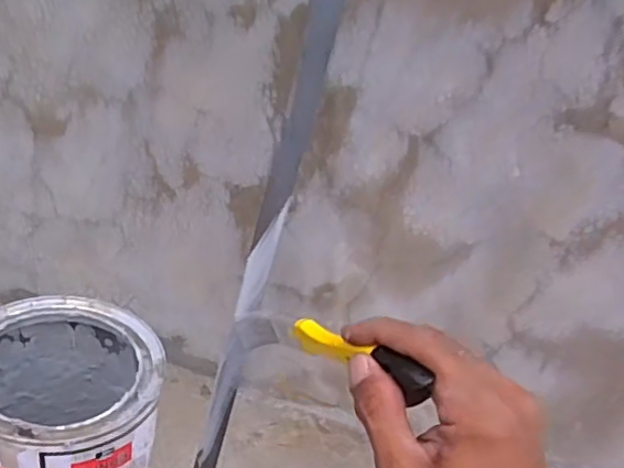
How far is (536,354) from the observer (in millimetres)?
951

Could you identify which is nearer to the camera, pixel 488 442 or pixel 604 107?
pixel 488 442

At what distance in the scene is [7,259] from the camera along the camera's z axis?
40.69 inches

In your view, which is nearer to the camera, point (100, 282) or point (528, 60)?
point (528, 60)

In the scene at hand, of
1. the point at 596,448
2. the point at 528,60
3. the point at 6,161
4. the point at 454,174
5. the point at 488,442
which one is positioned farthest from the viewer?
the point at 596,448

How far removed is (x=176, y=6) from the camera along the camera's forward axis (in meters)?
0.77

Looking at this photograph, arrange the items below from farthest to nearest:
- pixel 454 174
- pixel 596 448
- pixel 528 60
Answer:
1. pixel 596 448
2. pixel 454 174
3. pixel 528 60

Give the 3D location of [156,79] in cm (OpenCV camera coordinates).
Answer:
(-19.3, -18.3, 82.3)

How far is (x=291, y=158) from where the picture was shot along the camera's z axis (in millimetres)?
460

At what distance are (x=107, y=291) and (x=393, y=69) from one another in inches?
21.40

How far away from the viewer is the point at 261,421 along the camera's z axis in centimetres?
107.0

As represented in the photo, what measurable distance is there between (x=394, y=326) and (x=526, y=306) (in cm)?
60.9

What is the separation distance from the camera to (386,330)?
0.35 meters

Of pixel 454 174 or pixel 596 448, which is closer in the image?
pixel 454 174

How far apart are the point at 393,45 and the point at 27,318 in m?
0.55

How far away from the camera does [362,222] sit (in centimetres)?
88.4

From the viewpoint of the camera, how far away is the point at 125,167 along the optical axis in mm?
901

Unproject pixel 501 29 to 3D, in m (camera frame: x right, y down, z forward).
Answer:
(0.163, -0.185, 0.743)

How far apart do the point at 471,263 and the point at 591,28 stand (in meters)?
0.28

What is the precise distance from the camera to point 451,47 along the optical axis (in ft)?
2.49

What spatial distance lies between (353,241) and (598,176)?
0.26 meters

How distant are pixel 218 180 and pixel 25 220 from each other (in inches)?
13.30

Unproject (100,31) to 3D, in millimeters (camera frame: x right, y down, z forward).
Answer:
(-255, -239, 804)
